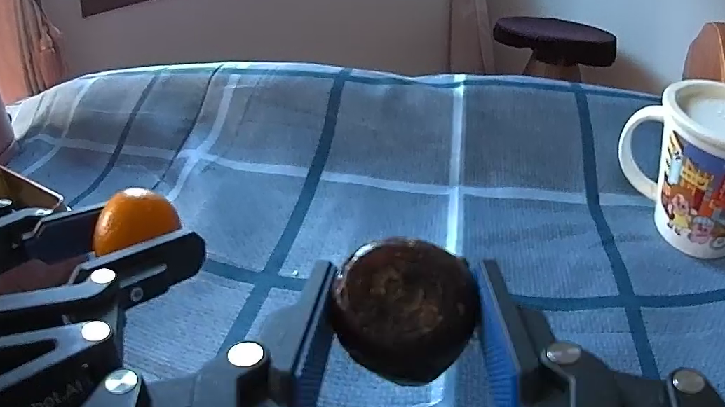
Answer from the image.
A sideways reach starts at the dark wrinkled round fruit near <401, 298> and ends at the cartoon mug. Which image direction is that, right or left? right
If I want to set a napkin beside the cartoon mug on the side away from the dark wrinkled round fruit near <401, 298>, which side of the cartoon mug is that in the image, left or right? right
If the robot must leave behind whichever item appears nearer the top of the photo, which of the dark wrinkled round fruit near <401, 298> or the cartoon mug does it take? the dark wrinkled round fruit
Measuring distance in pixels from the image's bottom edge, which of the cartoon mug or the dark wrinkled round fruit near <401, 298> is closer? the dark wrinkled round fruit
